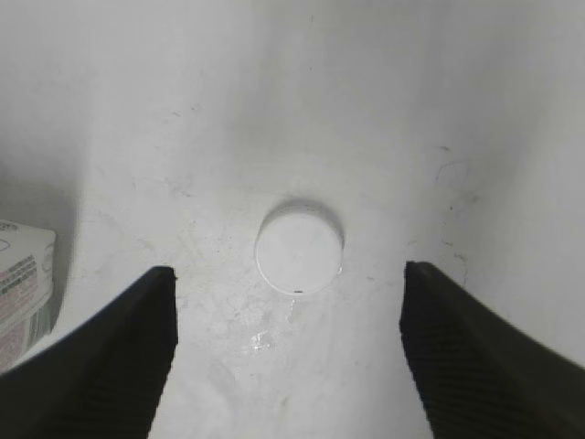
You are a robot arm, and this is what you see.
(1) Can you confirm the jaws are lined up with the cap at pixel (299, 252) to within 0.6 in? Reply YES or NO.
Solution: NO
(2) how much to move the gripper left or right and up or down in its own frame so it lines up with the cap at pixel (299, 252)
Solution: It's 0.5 cm to the right and 3.1 cm down.
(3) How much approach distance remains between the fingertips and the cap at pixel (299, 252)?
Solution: About 7.5 cm, forward only.
